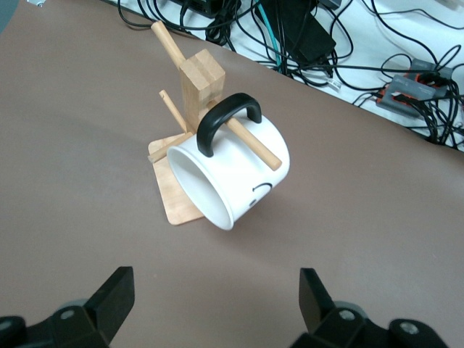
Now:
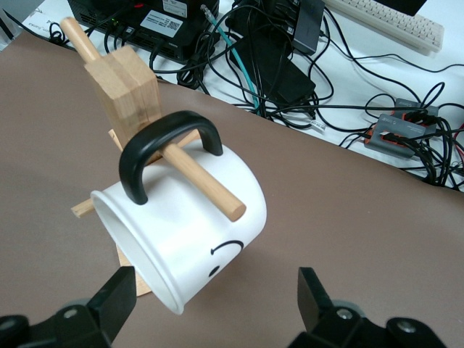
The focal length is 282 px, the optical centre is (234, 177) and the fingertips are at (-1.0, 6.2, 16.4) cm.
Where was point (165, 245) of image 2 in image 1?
[226, 183]
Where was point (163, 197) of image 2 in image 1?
[223, 152]
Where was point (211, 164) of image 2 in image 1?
[253, 129]
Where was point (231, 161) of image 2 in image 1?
[267, 127]
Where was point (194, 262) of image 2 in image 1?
[241, 195]
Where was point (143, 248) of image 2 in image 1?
[212, 184]
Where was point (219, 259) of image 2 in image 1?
[256, 195]
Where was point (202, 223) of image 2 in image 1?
[249, 171]
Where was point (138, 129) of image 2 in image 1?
[207, 106]
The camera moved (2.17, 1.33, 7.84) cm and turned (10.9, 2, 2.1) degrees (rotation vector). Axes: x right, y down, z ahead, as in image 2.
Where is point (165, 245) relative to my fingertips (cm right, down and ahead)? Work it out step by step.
Match in image 1: (226, 183)
Lens distortion: small
Corrected for the turn = (226, 183) rotated by (-10.9, -2, -2.1) degrees = (217, 238)
Parallax in x = 217 - 165 = 52 px
Pixels from centre = 217 - 234 = -17 px
Depth = (focal length * move right - pixels from centre * move ahead) / parallax = (282 * 2.17 - (-17) * 7.84) / 52 = (611.94 - (-133.28)) / 52 = 745.22 / 52 = 14.3 cm
Right of the camera = (x - centre x) * depth / focal length = (165 - 234) * 14.3 / 282 = -3.5 cm
Down from the camera = (y - centre y) * depth / focal length = (245 - 177) * 14.3 / 282 = 3.4 cm
From the fingertips = (right, down, depth) - fingertips = (-3.5, 3.4, 14.3) - (-1.0, 6.2, 16.4) = (-2.5, -2.8, -2.1) cm
Is that point where the fingertips would close? no
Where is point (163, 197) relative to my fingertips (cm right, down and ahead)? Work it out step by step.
Match in image 1: (223, 152)
Lens distortion: small
Corrected for the turn = (223, 152) rotated by (-10.9, -2, -2.1) degrees = (213, 206)
Parallax in x = 213 - 163 = 50 px
Pixels from centre = 213 - 234 = -21 px
Depth = (focal length * move right - pixels from centre * move ahead) / parallax = (282 * 2.17 - (-21) * 7.84) / 50 = (611.94 - (-164.64)) / 50 = 776.58 / 50 = 15.5 cm
Right of the camera = (x - centre x) * depth / focal length = (163 - 234) * 15.5 / 282 = -3.9 cm
Down from the camera = (y - centre y) * depth / focal length = (197 - 177) * 15.5 / 282 = 1.1 cm
From the fingertips = (right, down, depth) - fingertips = (-3.9, 1.1, 15.5) - (-1.0, 6.2, 16.4) = (-2.9, -5.1, -0.9) cm
Is that point where the fingertips would close? no
